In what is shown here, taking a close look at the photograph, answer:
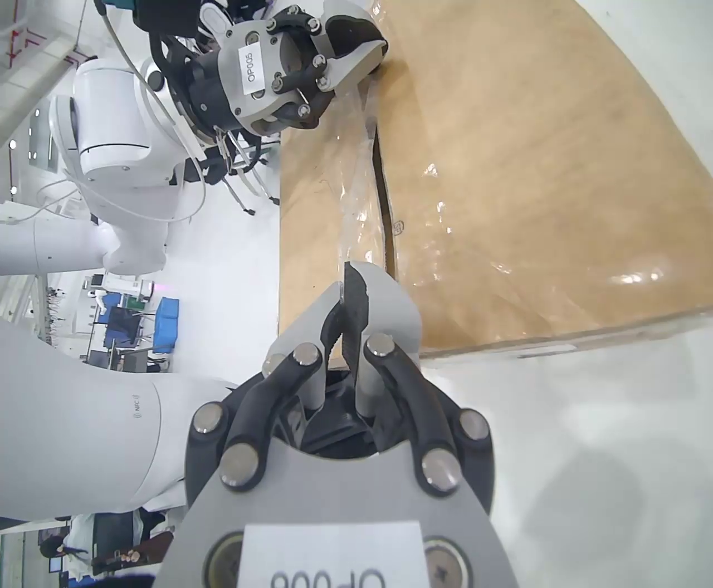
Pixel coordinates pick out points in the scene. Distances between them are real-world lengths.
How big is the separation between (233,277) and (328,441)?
1878mm

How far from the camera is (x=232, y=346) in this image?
2078 mm

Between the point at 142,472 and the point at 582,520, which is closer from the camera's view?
the point at 582,520

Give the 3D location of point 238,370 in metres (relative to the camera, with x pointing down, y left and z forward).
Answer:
(0.590, 0.757, 1.942)

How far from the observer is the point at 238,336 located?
2.055 m

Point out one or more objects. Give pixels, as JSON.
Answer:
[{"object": "closed cardboard box", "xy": [529, 167]}]

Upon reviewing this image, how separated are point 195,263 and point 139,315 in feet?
4.538

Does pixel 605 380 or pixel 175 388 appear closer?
pixel 605 380

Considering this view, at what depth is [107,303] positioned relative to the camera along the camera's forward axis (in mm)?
3650

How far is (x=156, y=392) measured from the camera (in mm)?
466

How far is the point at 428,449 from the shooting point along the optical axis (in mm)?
60

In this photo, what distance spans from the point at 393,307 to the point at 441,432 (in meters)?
0.046

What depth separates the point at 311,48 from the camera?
0.618ft

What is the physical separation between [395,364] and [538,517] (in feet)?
0.794

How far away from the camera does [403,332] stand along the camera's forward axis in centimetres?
9.6

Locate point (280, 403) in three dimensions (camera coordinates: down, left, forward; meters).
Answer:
(0.032, 0.017, 0.073)

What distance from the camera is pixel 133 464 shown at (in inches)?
15.28
